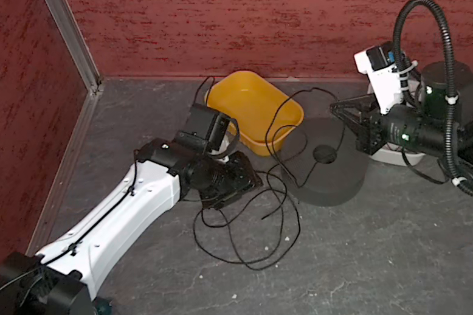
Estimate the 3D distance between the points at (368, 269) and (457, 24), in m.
0.650
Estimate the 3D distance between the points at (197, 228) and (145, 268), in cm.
13.0
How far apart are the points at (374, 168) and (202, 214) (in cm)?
41.8
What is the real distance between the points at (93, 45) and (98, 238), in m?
0.843
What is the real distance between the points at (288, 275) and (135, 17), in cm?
73.0
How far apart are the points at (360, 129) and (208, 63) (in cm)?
70.2
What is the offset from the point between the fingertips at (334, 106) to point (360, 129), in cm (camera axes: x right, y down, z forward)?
3.4, 3.5, -4.5
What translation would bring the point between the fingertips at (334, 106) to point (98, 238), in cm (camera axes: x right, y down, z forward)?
-28.0, 15.0, -21.5
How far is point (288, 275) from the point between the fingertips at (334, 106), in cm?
39.8
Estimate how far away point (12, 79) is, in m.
0.920
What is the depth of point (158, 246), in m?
0.936
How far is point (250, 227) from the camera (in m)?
0.966
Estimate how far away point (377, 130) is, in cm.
61.0
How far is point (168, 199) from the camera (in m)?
0.573
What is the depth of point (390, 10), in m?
1.072
